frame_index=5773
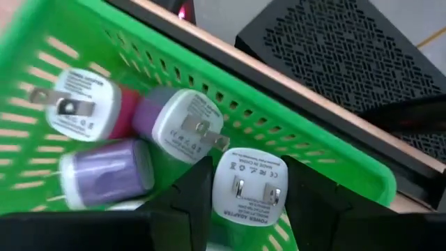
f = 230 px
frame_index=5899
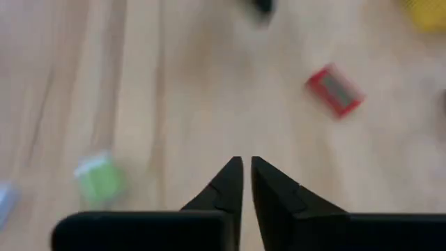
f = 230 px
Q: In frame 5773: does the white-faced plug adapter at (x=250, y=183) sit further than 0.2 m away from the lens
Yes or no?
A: no
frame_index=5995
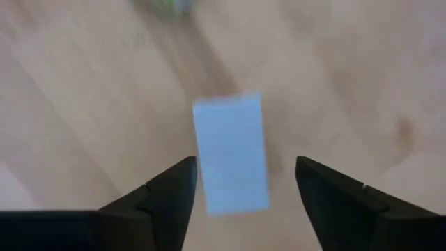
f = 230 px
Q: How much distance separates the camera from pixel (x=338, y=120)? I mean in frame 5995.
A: 0.134 m
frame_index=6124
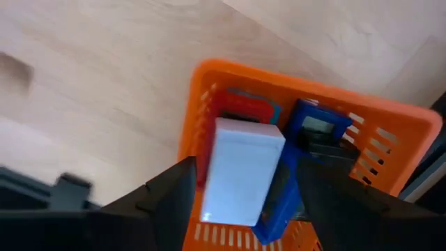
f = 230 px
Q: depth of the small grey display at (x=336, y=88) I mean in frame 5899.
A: 0.281 m
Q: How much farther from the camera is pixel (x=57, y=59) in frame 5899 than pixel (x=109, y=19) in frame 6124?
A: 0.118 m
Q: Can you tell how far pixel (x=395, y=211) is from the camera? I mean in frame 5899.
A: 0.243 m
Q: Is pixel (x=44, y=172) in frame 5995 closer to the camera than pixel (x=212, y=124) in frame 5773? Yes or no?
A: no
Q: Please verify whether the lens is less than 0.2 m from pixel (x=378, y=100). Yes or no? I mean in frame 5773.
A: no
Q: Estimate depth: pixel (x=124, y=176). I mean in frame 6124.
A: 0.183 m
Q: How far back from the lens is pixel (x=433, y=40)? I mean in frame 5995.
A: 0.127 m
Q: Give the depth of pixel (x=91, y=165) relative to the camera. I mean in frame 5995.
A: 0.132 m
